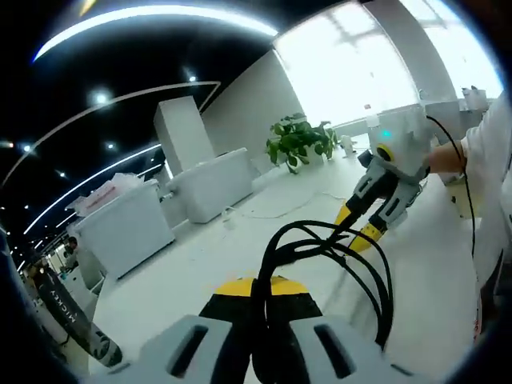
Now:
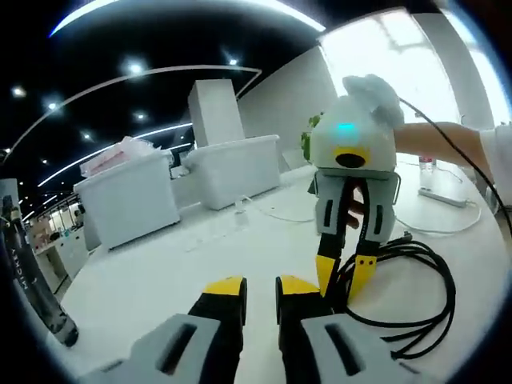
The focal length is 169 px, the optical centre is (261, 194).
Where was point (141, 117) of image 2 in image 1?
[111, 146]
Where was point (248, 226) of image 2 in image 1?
[236, 229]
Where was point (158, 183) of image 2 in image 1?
[151, 209]
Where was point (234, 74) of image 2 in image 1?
[194, 90]
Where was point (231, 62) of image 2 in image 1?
[191, 78]
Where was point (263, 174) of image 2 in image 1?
[239, 185]
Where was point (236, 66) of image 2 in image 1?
[196, 82]
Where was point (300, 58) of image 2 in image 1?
[256, 65]
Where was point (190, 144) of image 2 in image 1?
[161, 165]
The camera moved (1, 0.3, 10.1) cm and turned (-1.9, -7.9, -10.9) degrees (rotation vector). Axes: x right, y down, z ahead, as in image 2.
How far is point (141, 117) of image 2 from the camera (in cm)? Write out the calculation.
Same point in image 1: (111, 146)
Lens distortion: too large to triangulate
Depth ≈ 313.3 cm
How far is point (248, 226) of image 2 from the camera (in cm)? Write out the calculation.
Same point in image 1: (236, 229)
Lens distortion: small
Without the rotation = (236, 229) rotated by (1.9, 7.9, 10.9) degrees = (254, 220)
Parallax in x = 254 − 248 = 6 px, too small to triangulate
Depth ≈ 42.3 cm
